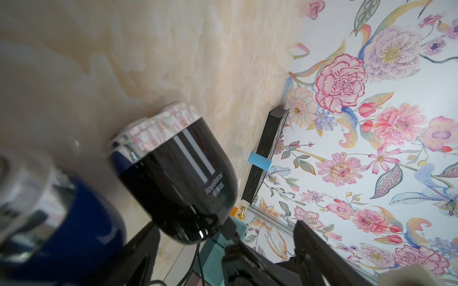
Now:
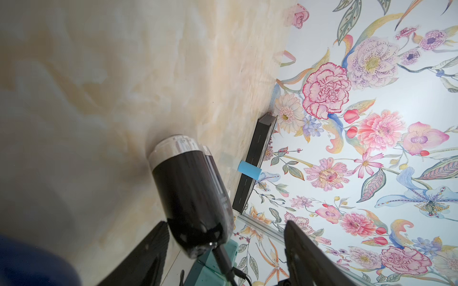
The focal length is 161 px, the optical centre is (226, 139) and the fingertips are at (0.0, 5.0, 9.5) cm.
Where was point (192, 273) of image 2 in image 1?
[205, 248]
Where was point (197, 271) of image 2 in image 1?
[210, 247]
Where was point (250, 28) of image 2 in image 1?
[263, 21]
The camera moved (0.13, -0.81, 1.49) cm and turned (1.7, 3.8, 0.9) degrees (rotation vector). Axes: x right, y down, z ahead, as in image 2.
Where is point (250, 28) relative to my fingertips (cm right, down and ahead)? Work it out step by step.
Same point in image 1: (263, 21)
Lens distortion: small
With the camera's turn undone = (263, 21) rotated by (-1.7, -3.8, -0.9) degrees = (250, 29)
Parallax in y = 29 − 28 = 1 px, too small to triangulate
Depth ≈ 18.9 cm
Right of the camera ≈ 2.8 cm
Down from the camera ≈ -12.3 cm
From the fingertips = (right, down, depth) − fingertips = (2.8, -12.3, 18.9) − (0.0, 5.0, 9.5) = (2.8, -17.3, 9.4) cm
Between the fingers? no
